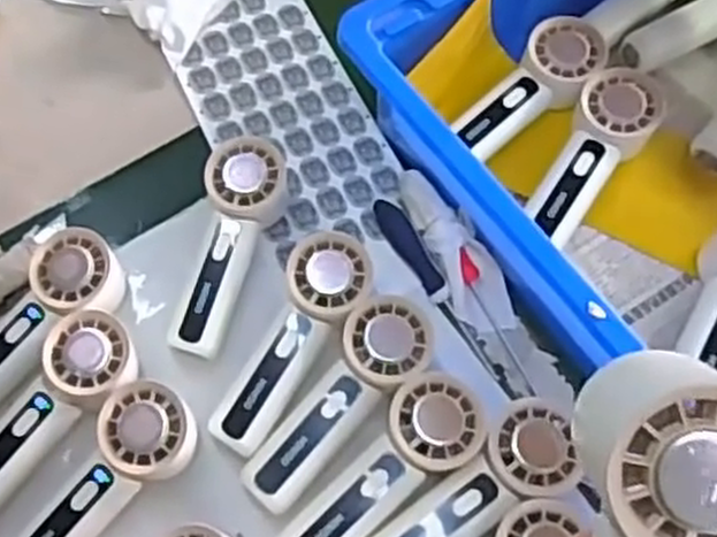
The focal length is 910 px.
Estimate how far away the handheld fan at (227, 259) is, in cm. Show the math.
Endpoints: (256, 136), (205, 358)
True size ≈ 16.0 cm
Size in pixels = sqrt((256 - 205)^2 + (358 - 136)^2) = 228 px
Distance = focal length * true size / size in pixels = 910 * 16.0 / 228 = 63.9 cm
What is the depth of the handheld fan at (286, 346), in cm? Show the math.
Endpoints: (354, 238), (214, 436)
True size ≈ 16.1 cm
Size in pixels = sqrt((354 - 214)^2 + (436 - 238)^2) = 242 px
Distance = focal length * true size / size in pixels = 910 * 16.1 / 242 = 60.5 cm
